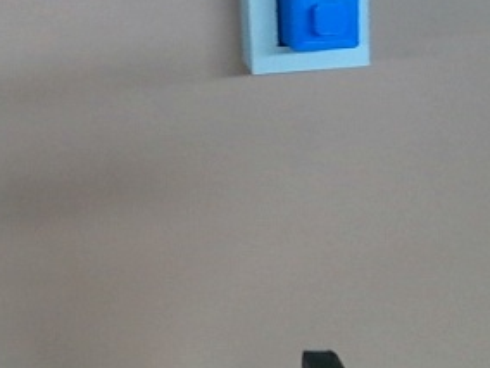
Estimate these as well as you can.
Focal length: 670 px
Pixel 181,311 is 0 cm above the table.
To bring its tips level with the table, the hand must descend 46 cm.
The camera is 60 cm above the table.
